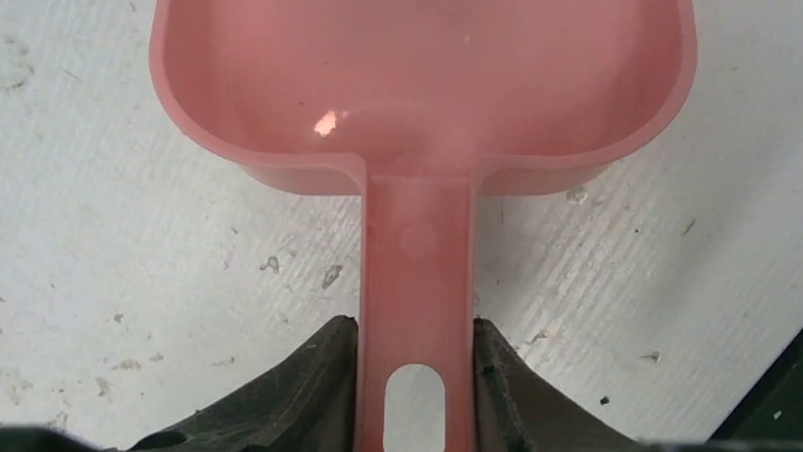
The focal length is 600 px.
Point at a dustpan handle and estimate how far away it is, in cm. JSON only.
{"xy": [415, 330], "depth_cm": 13.0}
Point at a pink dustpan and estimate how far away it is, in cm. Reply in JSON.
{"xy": [419, 65], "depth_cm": 16.8}
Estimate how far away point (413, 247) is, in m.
0.132
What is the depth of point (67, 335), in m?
0.246
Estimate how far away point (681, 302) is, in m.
0.217
